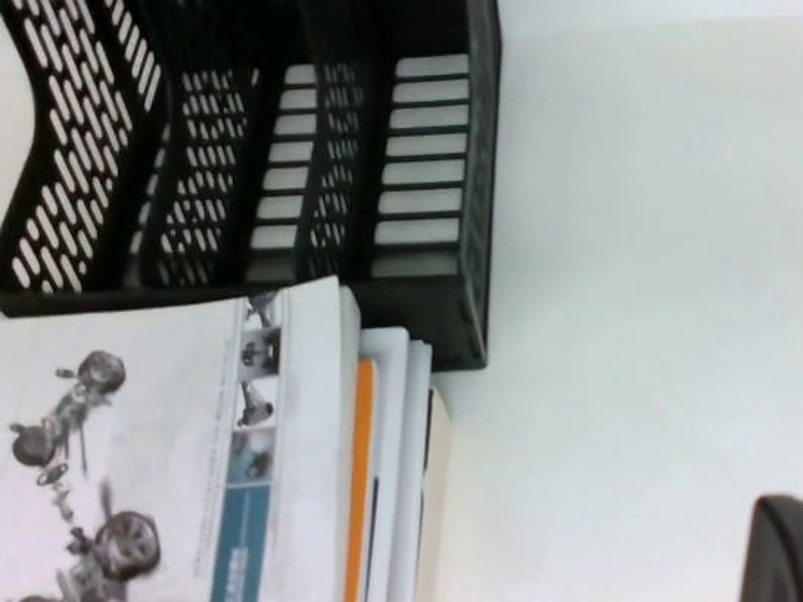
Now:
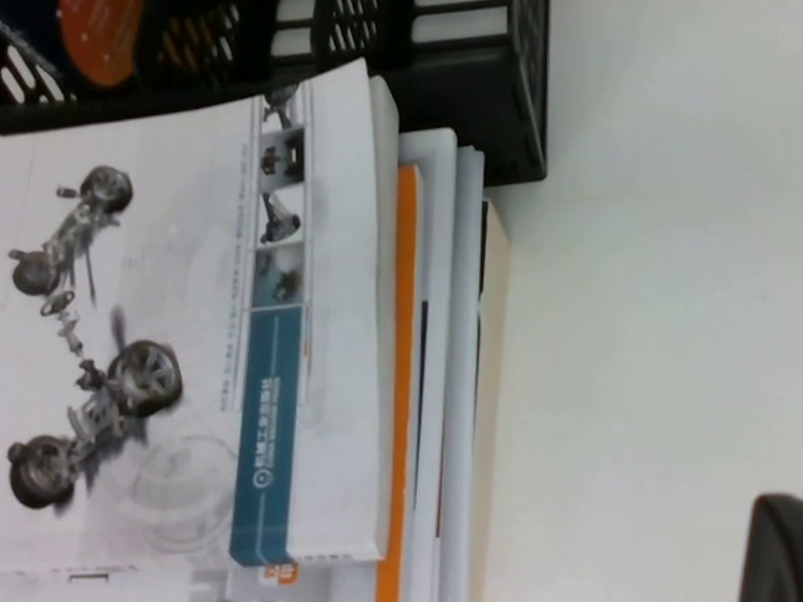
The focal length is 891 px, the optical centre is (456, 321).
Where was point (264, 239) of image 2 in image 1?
[240, 422]
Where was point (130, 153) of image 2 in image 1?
[125, 341]
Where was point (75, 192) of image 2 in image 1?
[73, 373]
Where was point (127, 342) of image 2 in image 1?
[113, 511]
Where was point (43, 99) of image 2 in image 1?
[46, 284]
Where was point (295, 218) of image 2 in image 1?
[269, 405]
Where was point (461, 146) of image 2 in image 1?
[413, 340]
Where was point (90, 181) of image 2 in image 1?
[87, 364]
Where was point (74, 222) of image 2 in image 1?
[70, 401]
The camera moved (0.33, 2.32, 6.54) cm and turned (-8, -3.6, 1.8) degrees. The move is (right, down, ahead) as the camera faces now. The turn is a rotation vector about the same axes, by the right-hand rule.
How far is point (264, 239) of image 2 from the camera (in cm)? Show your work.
Same point in image 1: (240, 422)
Lens distortion: small
With the camera's turn undone = (240, 422) rotated by (8, 3.6, -1.8) degrees = (301, 302)
Parallax in y = 302 - 239 = 63 px
Pixels from centre = 302 - 321 = -19 px
Depth = (focal length * move down - pixels from centre * move ahead) / parallax = (891 * 2.32 - (-19) * 6.54) / 63 = (2067.12 - (-124.26)) / 63 = 2191.38 / 63 = 34.8 cm
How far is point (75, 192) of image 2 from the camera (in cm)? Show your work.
Same point in image 1: (73, 373)
Lens distortion: small
With the camera's turn undone = (73, 373) rotated by (8, 3.6, -1.8) degrees = (137, 259)
Parallax in y = 259 - 192 = 67 px
Pixels from centre = 259 - 321 = -62 px
Depth = (focal length * move down - pixels from centre * move ahead) / parallax = (891 * 2.32 - (-62) * 6.54) / 67 = (2067.12 - (-405.48)) / 67 = 2472.6 / 67 = 36.9 cm
